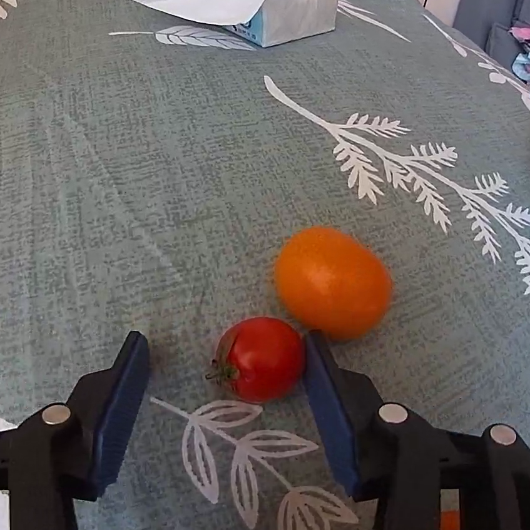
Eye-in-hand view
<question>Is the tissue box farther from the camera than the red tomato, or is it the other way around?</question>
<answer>tissue box</answer>
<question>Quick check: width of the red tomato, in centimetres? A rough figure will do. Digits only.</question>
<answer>3</answer>
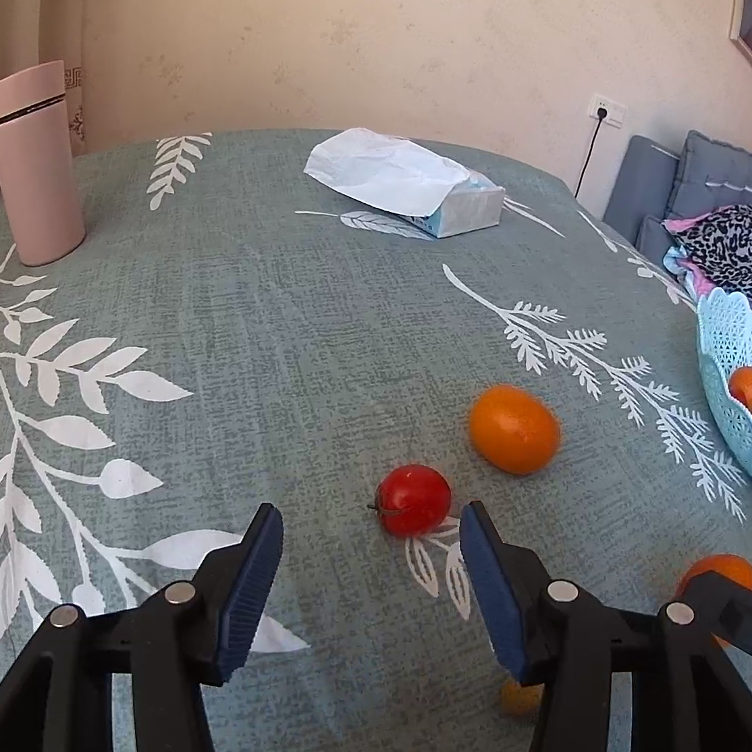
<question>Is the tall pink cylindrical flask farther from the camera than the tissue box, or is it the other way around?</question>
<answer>tissue box</answer>
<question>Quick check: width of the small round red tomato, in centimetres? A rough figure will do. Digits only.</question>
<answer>3</answer>
